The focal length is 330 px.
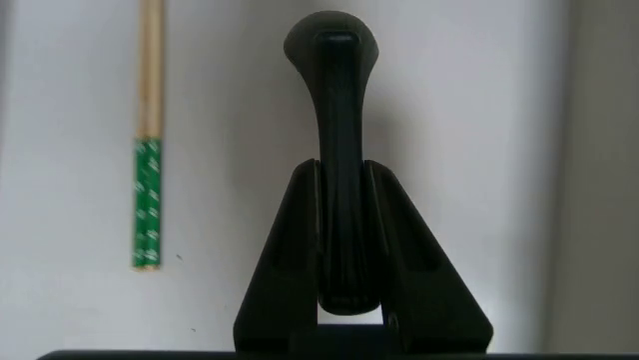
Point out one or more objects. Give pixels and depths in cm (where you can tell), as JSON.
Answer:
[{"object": "black spoon", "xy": [334, 110]}, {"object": "drawer floor", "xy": [215, 150], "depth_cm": 19.4}]

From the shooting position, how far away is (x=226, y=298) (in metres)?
0.19

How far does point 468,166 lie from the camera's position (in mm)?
190

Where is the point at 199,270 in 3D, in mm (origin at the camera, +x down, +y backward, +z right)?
(52, -192, -71)

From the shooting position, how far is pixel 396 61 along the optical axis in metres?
0.19

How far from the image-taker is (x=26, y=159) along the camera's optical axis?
191 mm

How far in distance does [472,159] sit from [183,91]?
17.6 cm

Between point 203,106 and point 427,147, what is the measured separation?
0.14m

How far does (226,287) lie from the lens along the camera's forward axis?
0.19m

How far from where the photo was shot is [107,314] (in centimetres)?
19.1

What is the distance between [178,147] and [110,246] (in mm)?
72

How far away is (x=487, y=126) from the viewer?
7.39 inches

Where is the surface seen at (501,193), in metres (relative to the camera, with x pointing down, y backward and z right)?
(0.006, -0.190, 0.108)

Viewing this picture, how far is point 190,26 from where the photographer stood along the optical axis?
189 mm
